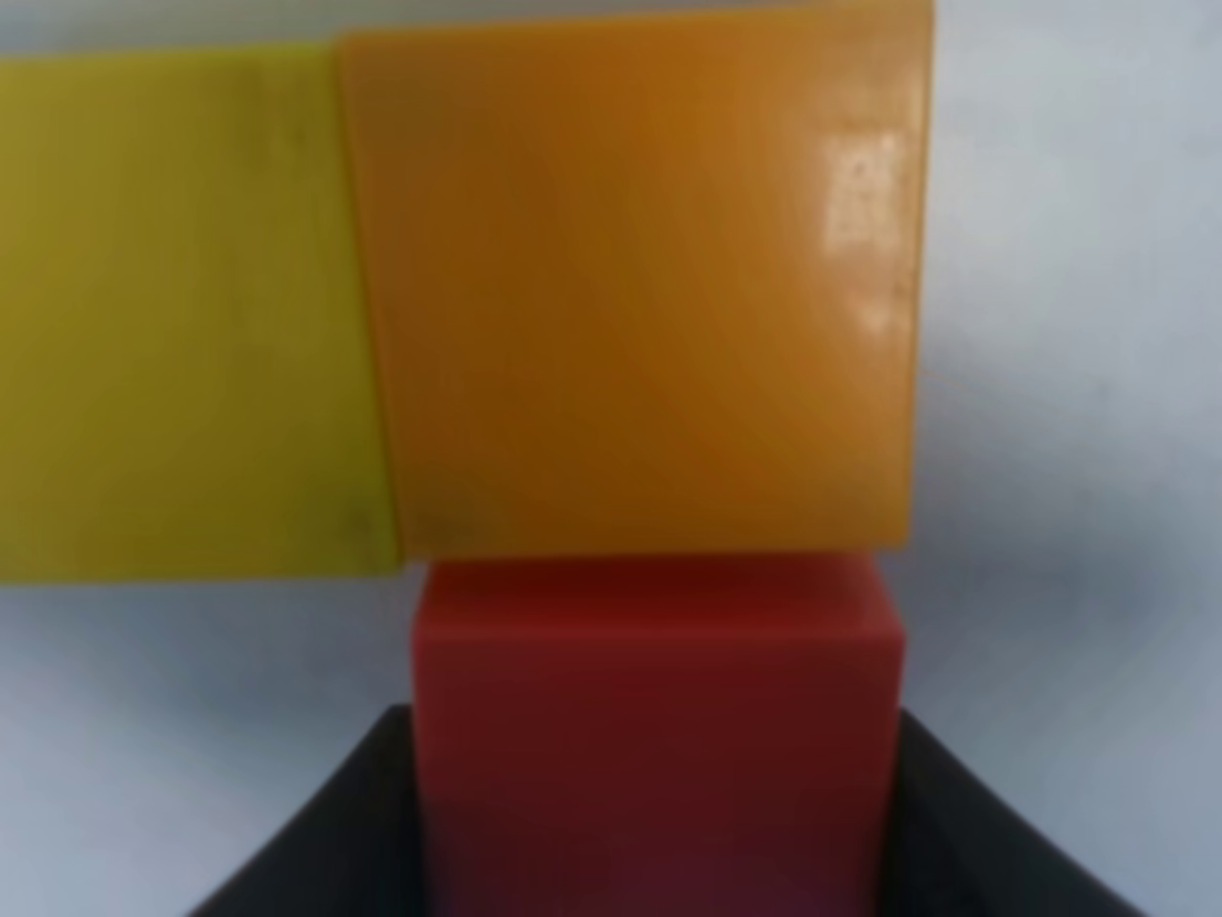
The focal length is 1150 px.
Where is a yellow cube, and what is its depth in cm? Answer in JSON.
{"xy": [182, 316], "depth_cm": 9.0}
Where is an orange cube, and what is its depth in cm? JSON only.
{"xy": [631, 287], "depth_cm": 8.5}
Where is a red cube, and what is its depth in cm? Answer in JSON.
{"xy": [659, 726], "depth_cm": 9.9}
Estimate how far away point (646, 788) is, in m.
0.101
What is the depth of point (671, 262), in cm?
8.5
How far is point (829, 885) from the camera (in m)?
0.104
